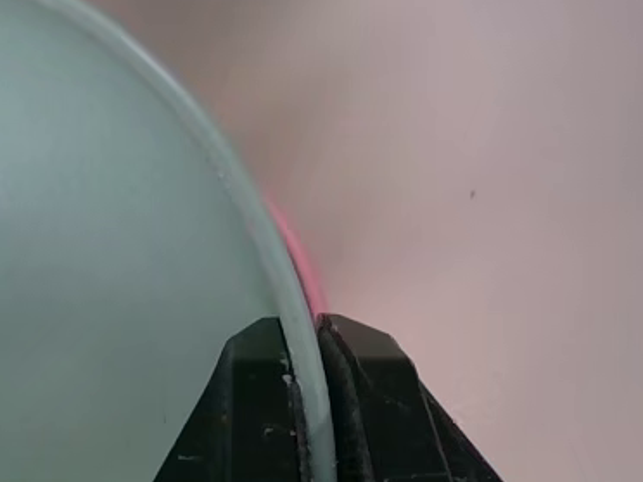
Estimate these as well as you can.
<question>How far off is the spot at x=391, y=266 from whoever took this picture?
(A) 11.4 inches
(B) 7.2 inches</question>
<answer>(B)</answer>
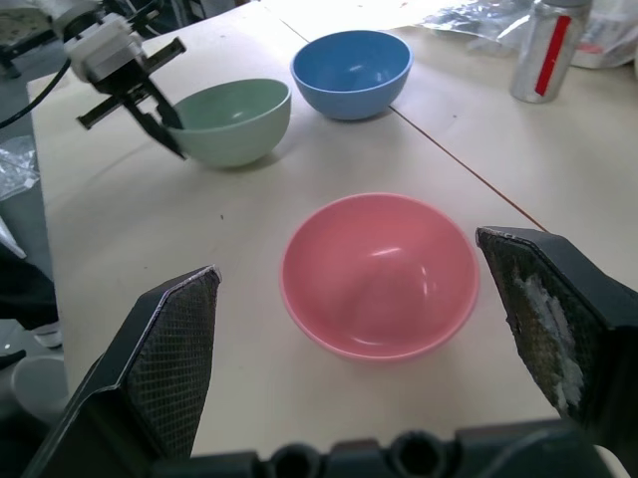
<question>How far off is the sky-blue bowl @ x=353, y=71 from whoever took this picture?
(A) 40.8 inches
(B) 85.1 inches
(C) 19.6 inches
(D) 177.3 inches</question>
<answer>(C)</answer>
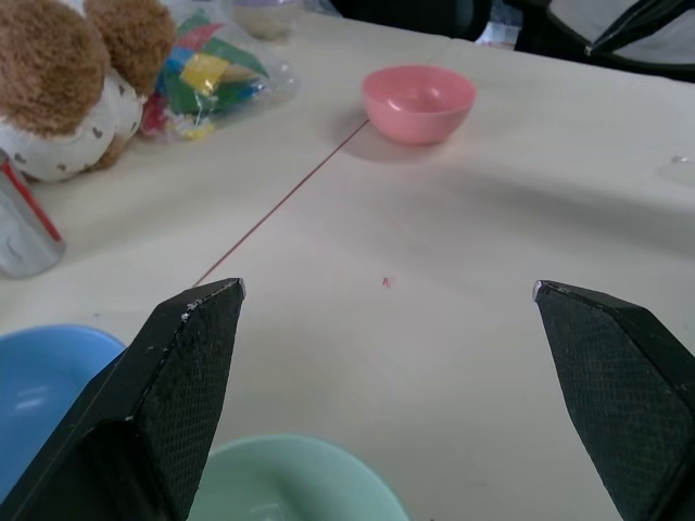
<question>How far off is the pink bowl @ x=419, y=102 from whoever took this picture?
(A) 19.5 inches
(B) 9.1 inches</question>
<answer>(A)</answer>
